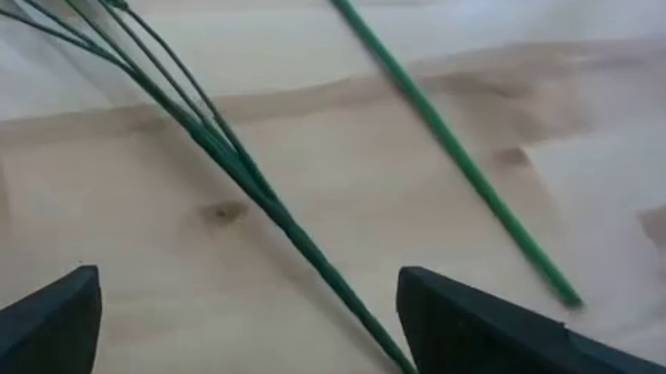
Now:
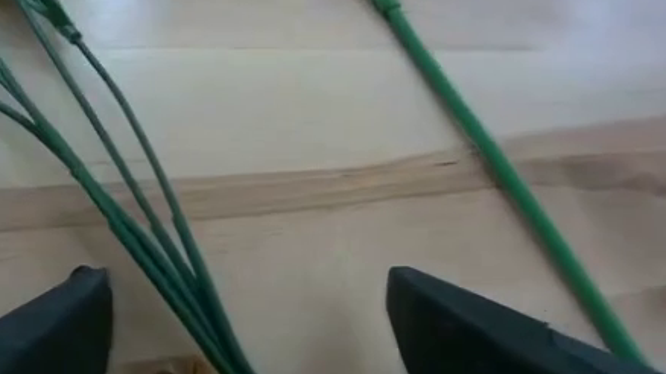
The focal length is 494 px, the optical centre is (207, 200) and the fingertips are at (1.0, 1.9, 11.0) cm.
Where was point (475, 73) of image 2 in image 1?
[387, 21]
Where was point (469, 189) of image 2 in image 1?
[386, 97]
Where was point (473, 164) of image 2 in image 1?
[387, 81]
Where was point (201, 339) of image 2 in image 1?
[250, 192]
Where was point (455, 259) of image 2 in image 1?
[379, 138]
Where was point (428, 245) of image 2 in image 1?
[362, 131]
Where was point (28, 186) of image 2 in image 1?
[113, 107]
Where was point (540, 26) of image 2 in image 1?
out of view
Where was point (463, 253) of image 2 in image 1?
[384, 135]
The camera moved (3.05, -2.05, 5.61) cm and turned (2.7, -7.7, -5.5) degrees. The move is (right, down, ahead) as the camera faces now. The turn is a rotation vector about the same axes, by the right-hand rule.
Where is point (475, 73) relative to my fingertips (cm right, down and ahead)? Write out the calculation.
In image 1: (387, 21)
Lens distortion: small
Corrected for the turn = (387, 21) rotated by (-2.7, 7.7, 5.5) degrees = (479, 59)
Shift in y = 59 − 73 = -14 px
Pixels from centre = 59 − 200 = -141 px
Depth = (focal length × move down − pixels from centre × move ahead) / shift = (494 × (-2.05) − (-141) × 5.61) / (-14) = (-1012.7 − (-791.01)) / (-14) = -221.69 / (-14) = 15.8 cm
Right of the camera = (x − centre x) × depth / focal length = (475 − 207) × 15.8 / 494 = 8.6 cm
Down from the camera = (y − centre y) × depth / focal length = (73 − 200) × 15.8 / 494 = -4.1 cm
From the fingertips = (right, down, depth) − fingertips = (8.6, -4.1, 15.8) − (1.0, 1.9, 11.0) = (7.6, -6.0, 4.8) cm
If I closed now, would that point be between the fingertips? no
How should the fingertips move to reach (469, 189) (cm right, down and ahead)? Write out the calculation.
In image 1: (386, 97)
Lens distortion: small
Corrected for the turn = (386, 97) rotated by (-2.7, 7.7, 5.5) degrees = (472, 137)
Shift in y = 137 − 189 = -52 px
Pixels from centre = 137 − 200 = -63 px
Depth = (focal length × move down − pixels from centre × move ahead) / shift = (494 × (-2.05) − (-63) × 5.61) / (-52) = (-1012.7 − (-353.43)) / (-52) = -659.27 / (-52) = 12.7 cm
Right of the camera = (x − centre x) × depth / focal length = (469 − 207) × 12.7 / 494 = 6.7 cm
Down from the camera = (y − centre y) × depth / focal length = (189 − 200) × 12.7 / 494 = -0.3 cm
From the fingertips = (right, down, depth) − fingertips = (6.7, -0.3, 12.7) − (1.0, 1.9, 11.0) = (5.7, -2.2, 1.7) cm
If I closed now, would that point be between the fingertips? no
